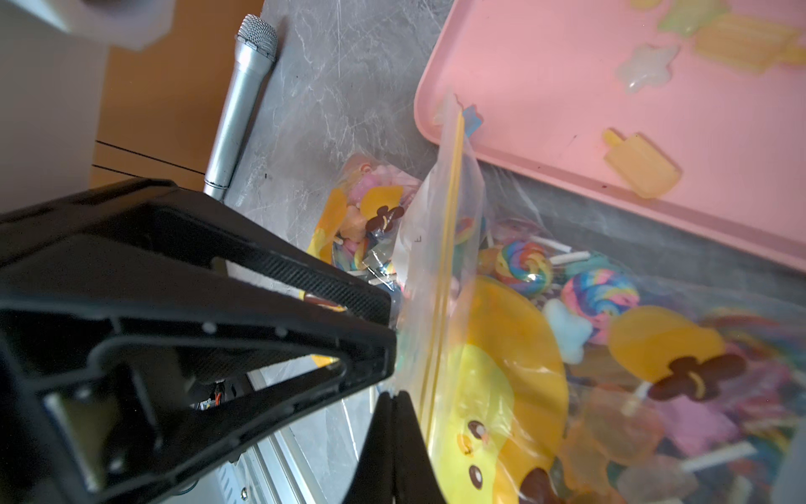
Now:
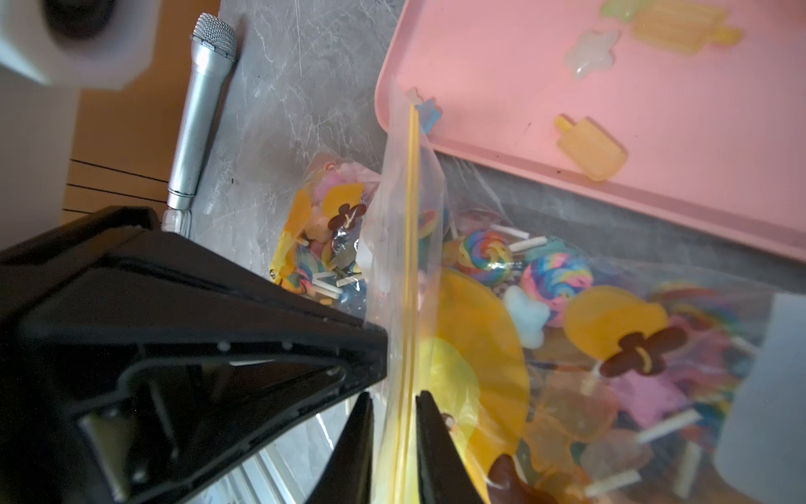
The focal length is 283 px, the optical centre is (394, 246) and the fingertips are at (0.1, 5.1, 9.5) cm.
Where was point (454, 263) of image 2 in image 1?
[491, 272]
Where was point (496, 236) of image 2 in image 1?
[536, 248]
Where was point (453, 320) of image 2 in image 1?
[489, 328]
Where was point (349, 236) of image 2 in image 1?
[384, 237]
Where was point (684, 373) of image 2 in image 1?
[736, 403]
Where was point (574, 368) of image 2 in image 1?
[615, 388]
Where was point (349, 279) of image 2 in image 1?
[382, 279]
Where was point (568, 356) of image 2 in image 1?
[610, 375]
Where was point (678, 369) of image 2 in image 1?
[731, 399]
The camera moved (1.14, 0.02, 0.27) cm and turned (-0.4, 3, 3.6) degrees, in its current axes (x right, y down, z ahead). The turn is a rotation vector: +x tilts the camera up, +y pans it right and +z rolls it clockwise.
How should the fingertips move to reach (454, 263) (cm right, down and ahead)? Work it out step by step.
In image 1: (491, 272)
Lens distortion: small
Corrected for the turn = (491, 272) rotated by (0.4, -3, -3.6) degrees = (476, 264)
Parallax in x = 476 - 454 = 22 px
Pixels from centre = 476 - 394 = 82 px
Depth = (focal length * move right - pixels from centre * move ahead) / parallax = (283 * 1.14 - 82 * 0.27) / 22 = (322.62 - 22.14) / 22 = 300.48 / 22 = 13.7 cm
Right of the camera = (x - centre x) * depth / focal length = (454 - 394) * 13.7 / 283 = 2.9 cm
Down from the camera = (y - centre y) * depth / focal length = (263 - 246) * 13.7 / 283 = 0.8 cm
From the fingertips = (right, down, depth) - fingertips = (2.9, 0.8, 13.7) - (0.1, 5.1, 9.5) = (2.8, -4.3, 4.2) cm
Between the fingers? no
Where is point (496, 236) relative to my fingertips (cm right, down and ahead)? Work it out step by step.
In image 1: (536, 248)
Lens distortion: small
Corrected for the turn = (536, 248) rotated by (0.4, -3, -3.6) degrees = (518, 238)
Parallax in x = 518 - 496 = 22 px
Pixels from centre = 518 - 394 = 124 px
Depth = (focal length * move right - pixels from centre * move ahead) / parallax = (283 * 1.14 - 124 * 0.27) / 22 = (322.62 - 33.48) / 22 = 289.14 / 22 = 13.1 cm
Right of the camera = (x - centre x) * depth / focal length = (496 - 394) * 13.1 / 283 = 4.7 cm
Down from the camera = (y - centre y) * depth / focal length = (236 - 246) * 13.1 / 283 = -0.5 cm
From the fingertips = (right, down, depth) - fingertips = (4.7, -0.5, 13.1) - (0.1, 5.1, 9.5) = (4.6, -5.6, 3.6) cm
Between the fingers? no
